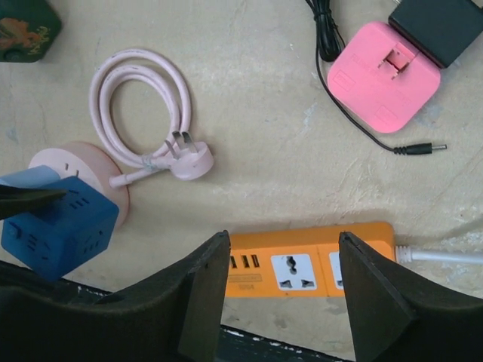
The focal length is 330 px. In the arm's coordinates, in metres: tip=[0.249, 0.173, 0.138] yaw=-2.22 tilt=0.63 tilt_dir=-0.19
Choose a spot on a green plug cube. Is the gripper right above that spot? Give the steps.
Green plug cube: at (10, 26)
Going straight down, the gripper lands at: (334, 178)
Offset right in the picture: about -0.255 m
Offset up in the picture: about 0.119 m
Picture right, in the arm's axes = (cos(yaw), sin(yaw)) = (cos(-2.22), sin(-2.22)) = (-0.605, -0.797)
Picture up, in the arm's axes = (-sin(yaw), cos(yaw)) = (0.797, -0.605)
Move = offset right * picture right + offset up * picture up = -0.255 * (-0.605, -0.797) + 0.119 * (0.797, -0.605) = (0.249, 0.131) m
New position = tip + move = (0.249, 0.173) + (0.249, 0.131) = (0.498, 0.304) m
Distance to move = sqrt(0.249^2 + 0.131^2) = 0.281 m
Lined up (within 0.02 m)? 0.281 >= 0.02, so no
